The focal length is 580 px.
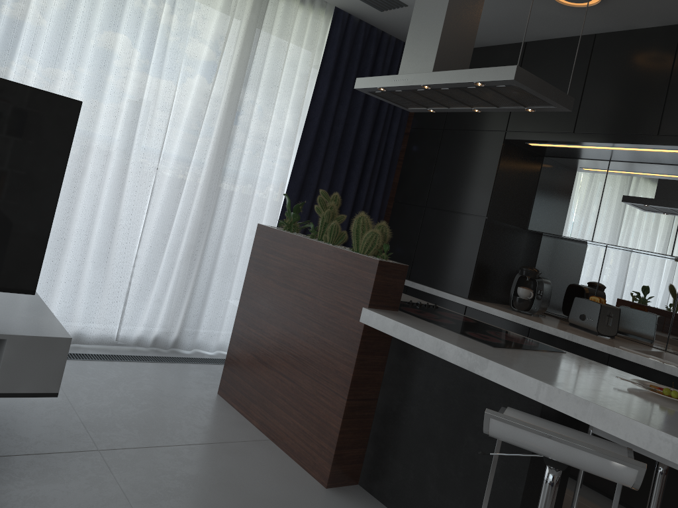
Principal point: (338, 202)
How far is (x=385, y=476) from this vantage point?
94.5 inches

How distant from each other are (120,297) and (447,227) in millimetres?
2228

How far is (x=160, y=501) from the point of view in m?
2.02

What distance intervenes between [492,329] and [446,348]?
704 mm

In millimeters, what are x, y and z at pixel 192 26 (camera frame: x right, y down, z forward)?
(-914, -1096, 3645)

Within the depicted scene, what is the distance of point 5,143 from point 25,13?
1.46m

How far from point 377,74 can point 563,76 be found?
1381mm

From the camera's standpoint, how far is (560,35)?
3.73m

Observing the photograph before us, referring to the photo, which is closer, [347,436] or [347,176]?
[347,436]

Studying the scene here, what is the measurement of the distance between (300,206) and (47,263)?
4.87 feet

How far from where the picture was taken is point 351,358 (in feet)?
8.01

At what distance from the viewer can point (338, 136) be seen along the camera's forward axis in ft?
14.2

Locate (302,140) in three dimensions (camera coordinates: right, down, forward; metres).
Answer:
(-0.26, -0.44, 4.15)

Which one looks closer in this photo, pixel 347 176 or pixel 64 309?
pixel 64 309

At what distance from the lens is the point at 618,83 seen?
11.1ft

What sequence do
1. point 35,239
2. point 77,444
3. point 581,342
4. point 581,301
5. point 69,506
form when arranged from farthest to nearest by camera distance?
1. point 581,301
2. point 581,342
3. point 77,444
4. point 35,239
5. point 69,506

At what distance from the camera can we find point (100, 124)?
135 inches

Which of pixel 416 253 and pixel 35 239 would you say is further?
pixel 416 253

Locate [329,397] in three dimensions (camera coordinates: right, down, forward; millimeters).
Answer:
(-41, 835, 2499)

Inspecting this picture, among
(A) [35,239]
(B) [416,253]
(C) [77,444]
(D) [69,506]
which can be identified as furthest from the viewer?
(B) [416,253]

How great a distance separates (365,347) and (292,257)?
67cm

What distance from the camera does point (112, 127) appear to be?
3409 mm

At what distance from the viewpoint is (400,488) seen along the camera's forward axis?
7.64 feet
